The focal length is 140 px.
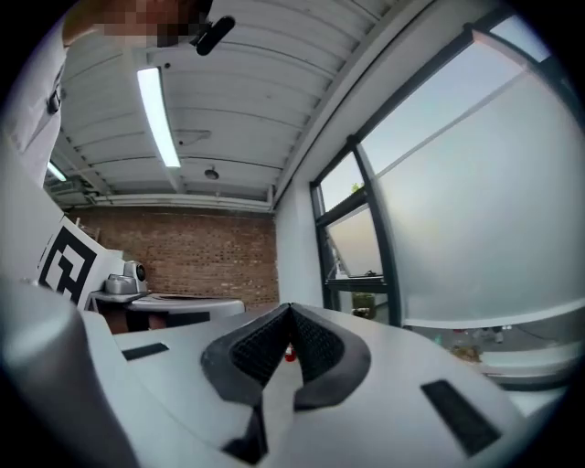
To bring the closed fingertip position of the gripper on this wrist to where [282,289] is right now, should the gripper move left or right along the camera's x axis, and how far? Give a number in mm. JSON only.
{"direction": "left", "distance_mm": 155}

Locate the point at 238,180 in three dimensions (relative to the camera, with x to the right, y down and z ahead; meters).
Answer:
(-0.977, -0.994, 2.304)

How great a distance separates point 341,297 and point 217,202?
8.083 feet

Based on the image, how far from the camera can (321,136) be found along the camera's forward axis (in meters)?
1.330

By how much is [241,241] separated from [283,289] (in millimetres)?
1158

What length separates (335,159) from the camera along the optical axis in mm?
1568

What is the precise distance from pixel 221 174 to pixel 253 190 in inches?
28.66

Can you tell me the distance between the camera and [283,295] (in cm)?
225.0

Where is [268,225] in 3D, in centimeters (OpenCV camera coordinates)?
(-49.3, -20.9, 280.0)

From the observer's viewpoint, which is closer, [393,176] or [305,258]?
[393,176]

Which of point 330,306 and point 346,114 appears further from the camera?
point 330,306

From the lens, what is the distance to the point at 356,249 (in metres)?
1.535

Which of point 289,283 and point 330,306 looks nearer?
point 330,306

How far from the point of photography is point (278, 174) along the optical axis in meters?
2.258

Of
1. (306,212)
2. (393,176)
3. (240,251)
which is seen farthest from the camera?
(240,251)

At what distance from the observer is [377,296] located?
122.2 centimetres

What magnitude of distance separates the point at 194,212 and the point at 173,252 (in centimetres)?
83.8

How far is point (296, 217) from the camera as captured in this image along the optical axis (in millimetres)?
1873

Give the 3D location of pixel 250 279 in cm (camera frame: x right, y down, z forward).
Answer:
(-74.3, 78.6, 236.7)

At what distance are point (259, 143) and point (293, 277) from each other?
6.210 feet

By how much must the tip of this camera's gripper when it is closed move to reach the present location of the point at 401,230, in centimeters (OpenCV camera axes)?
(81.8, -8.8, 76.2)

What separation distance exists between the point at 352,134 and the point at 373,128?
0.257 meters

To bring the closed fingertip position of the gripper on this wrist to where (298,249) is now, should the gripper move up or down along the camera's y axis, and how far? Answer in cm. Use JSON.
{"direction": "down", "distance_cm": 13.5}

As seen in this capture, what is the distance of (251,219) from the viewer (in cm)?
270.4

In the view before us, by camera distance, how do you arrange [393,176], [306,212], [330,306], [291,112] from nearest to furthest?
[393,176]
[291,112]
[330,306]
[306,212]

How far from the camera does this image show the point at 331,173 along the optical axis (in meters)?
1.723

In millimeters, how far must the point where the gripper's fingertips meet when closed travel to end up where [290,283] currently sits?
2007
